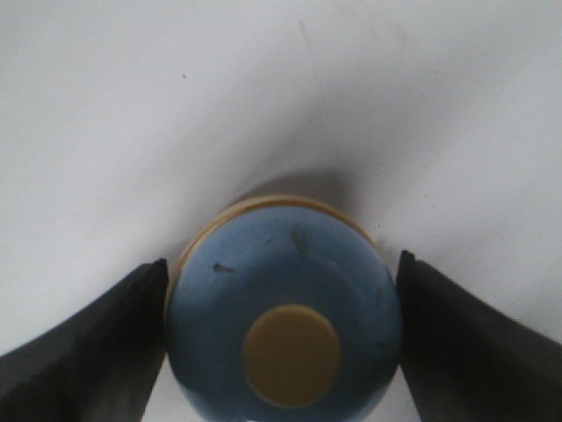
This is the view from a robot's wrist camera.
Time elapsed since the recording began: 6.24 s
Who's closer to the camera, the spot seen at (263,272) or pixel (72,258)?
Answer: the spot seen at (263,272)
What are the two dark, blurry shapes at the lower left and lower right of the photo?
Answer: Gripper fingers
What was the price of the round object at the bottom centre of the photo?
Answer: The price of the round object cannot be determined from the photo.
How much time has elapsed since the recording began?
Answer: The elapsed time since the recording began is 6.24 seconds.
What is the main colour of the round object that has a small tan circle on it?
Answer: The round object is mainly blue.
